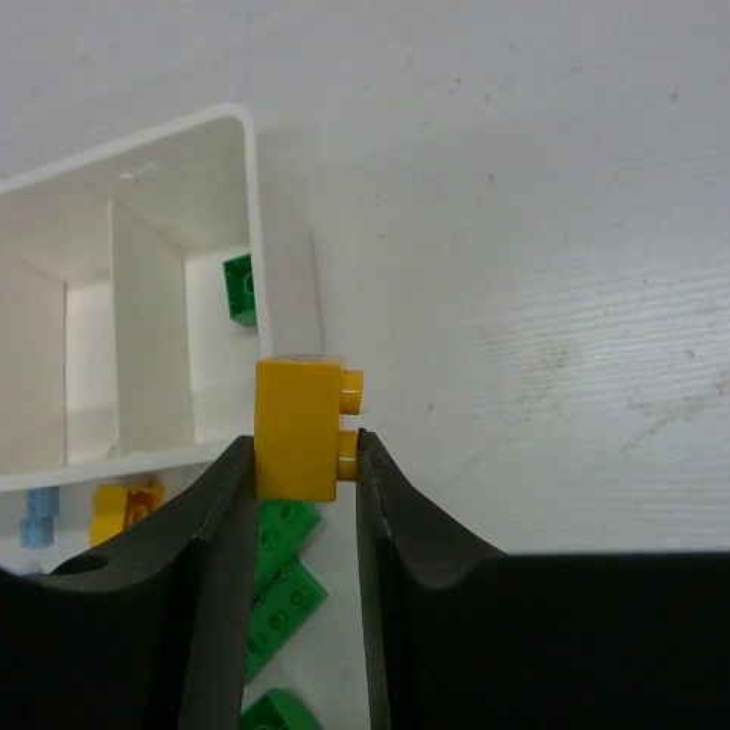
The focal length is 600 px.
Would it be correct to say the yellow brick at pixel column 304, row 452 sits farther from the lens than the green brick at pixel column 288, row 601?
no
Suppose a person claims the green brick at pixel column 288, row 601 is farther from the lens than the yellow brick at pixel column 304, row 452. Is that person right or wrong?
right
